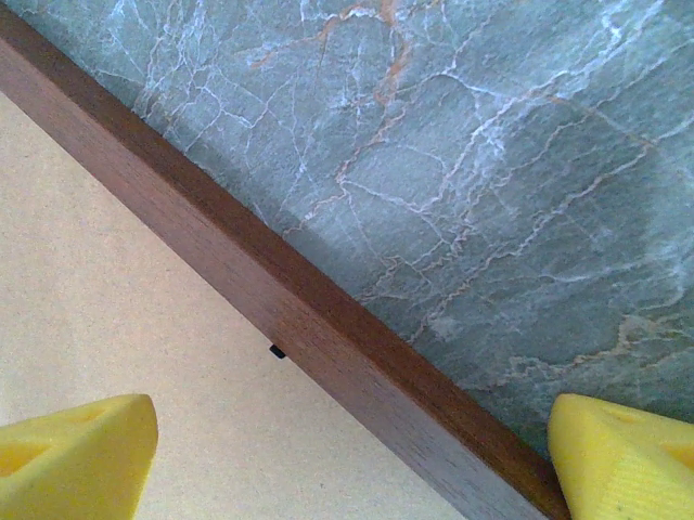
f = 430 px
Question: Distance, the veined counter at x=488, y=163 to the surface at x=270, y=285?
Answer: 5.5 centimetres.

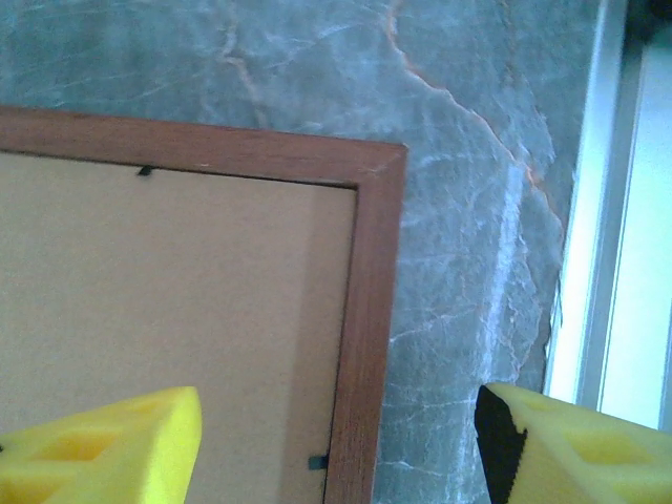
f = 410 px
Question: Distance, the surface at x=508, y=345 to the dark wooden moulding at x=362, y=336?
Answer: 5.4 centimetres.

